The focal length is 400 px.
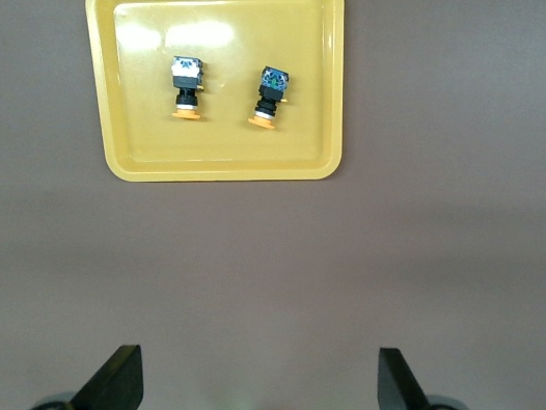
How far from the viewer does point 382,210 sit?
1.961ft

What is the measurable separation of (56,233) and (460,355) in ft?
2.240

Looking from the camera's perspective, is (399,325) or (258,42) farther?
(399,325)

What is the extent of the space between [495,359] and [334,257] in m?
0.328

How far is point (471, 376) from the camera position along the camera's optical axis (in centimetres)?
65.5

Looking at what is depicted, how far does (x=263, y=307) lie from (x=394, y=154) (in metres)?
0.316

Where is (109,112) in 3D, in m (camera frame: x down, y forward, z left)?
(-0.128, 0.570, 0.227)

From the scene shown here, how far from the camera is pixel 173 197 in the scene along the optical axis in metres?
0.615

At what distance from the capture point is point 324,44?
546 mm

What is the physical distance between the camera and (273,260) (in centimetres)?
62.8

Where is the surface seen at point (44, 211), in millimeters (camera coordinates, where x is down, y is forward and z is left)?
(10, 634, 354)

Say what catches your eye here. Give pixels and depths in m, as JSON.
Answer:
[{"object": "yellow tray", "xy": [216, 171], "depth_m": 0.580}]

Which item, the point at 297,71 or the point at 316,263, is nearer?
the point at 297,71

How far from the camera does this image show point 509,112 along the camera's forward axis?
553mm

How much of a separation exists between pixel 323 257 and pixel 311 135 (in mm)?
189

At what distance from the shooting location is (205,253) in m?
0.634

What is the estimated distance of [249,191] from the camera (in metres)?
0.605
